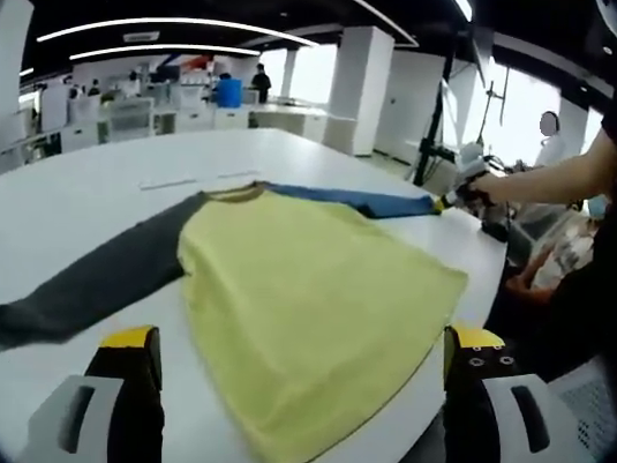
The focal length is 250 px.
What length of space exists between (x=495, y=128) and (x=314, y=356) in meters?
4.466

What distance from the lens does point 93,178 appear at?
428 millimetres

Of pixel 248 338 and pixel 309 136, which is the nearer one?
pixel 248 338

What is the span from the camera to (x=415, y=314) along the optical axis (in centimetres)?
25.6

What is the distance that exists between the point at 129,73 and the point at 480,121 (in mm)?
7583

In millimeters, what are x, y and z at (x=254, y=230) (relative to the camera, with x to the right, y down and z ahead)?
(-78, -2, 349)

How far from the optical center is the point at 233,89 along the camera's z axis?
2214mm

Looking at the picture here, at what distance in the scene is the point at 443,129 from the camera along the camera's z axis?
0.725 meters

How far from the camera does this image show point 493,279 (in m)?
0.339

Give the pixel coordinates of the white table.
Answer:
[27, 226]

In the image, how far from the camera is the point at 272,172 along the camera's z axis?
59.5 centimetres

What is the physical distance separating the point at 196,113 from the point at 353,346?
2.412m

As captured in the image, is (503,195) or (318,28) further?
(318,28)

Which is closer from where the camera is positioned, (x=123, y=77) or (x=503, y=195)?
(x=503, y=195)

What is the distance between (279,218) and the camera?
38.9 centimetres

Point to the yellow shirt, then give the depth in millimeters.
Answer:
(303, 296), 258 millimeters

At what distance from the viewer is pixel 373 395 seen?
0.168 m

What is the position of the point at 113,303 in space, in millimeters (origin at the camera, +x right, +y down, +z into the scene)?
(-204, 76, 189)

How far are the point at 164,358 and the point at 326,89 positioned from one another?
18.120 ft
